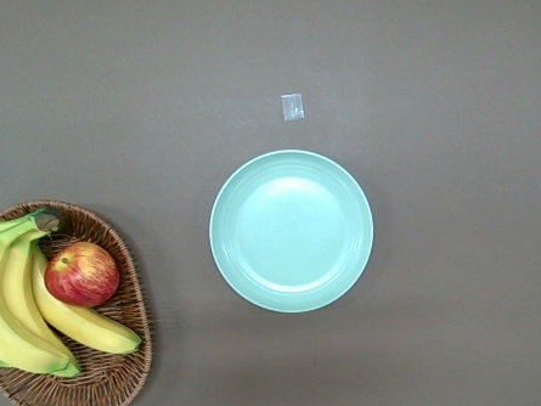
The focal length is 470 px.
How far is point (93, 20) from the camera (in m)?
0.55
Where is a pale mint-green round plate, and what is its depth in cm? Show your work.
Location: (291, 230)
Edges: (209, 230), (372, 230)
Span in the image = 372 - 209 = 163 px
True span ≈ 19.7 cm
Depth = focal length * true span / span in the image = 470 * 19.7 / 163 = 56.8 cm
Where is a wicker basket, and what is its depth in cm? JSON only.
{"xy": [110, 382], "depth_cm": 59.8}
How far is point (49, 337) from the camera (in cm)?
53.8
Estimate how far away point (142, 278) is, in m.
0.60
